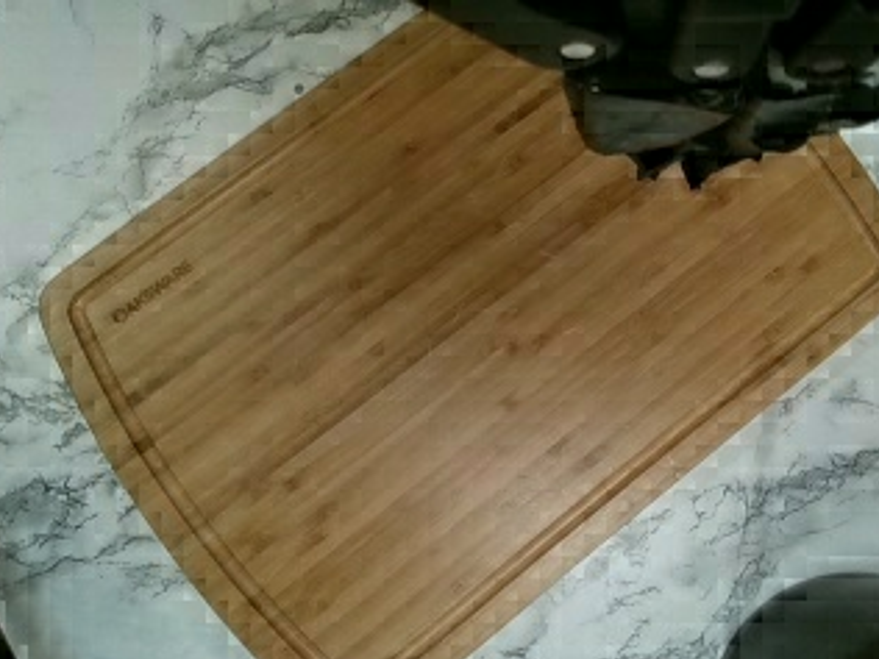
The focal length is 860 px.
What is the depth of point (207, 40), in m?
0.51
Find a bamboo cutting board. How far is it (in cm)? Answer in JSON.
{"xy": [474, 346], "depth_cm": 46.1}
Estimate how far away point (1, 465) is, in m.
0.46
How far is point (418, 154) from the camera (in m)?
0.48
